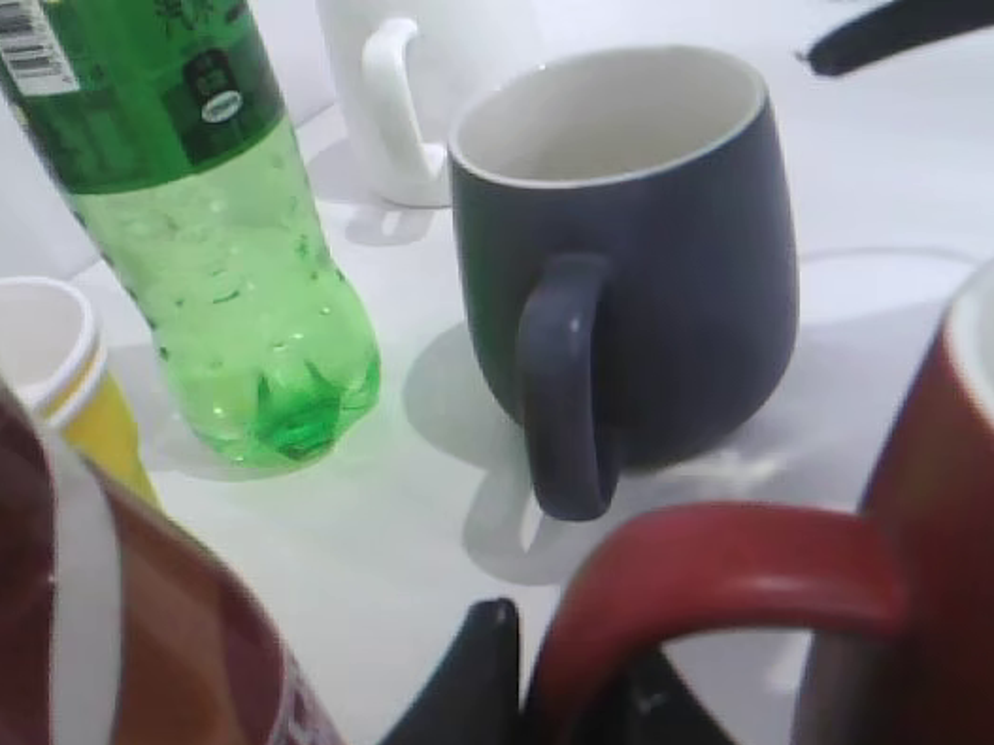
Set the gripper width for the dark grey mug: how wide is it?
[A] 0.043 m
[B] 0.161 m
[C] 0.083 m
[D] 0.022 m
[C]
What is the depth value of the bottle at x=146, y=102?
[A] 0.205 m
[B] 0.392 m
[A]
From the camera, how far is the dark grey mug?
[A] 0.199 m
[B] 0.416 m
[A]
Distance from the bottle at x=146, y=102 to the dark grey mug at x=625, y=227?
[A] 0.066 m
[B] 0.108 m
[B]
